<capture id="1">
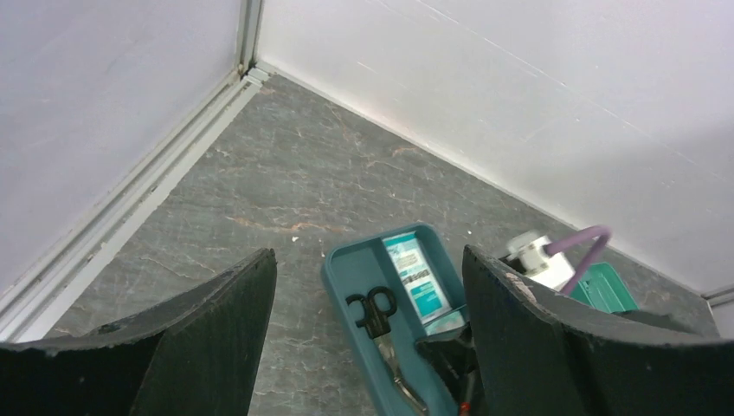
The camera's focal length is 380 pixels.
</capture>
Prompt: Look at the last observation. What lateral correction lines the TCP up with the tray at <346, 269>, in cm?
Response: 2.5 cm left

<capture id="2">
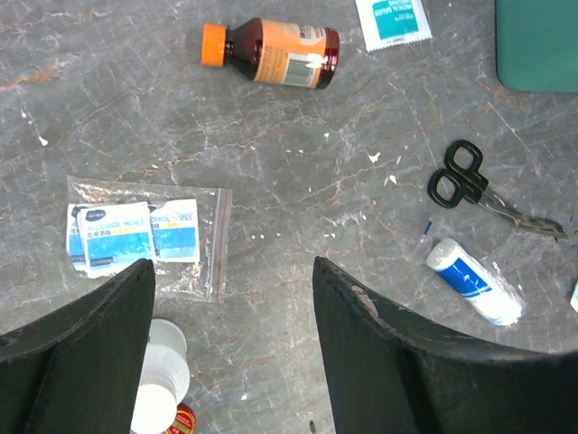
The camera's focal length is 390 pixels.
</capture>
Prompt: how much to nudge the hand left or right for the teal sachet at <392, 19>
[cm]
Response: 13.6 cm right

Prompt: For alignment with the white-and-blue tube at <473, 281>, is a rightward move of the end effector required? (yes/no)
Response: yes

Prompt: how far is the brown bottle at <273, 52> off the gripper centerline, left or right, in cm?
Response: 2.9 cm right

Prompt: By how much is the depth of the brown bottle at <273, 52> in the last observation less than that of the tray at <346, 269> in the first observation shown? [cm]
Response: 11.9 cm

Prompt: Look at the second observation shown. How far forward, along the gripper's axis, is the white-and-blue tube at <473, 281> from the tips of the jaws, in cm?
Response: ~7.8 cm

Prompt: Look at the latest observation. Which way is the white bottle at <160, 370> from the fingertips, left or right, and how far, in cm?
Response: 4.4 cm left

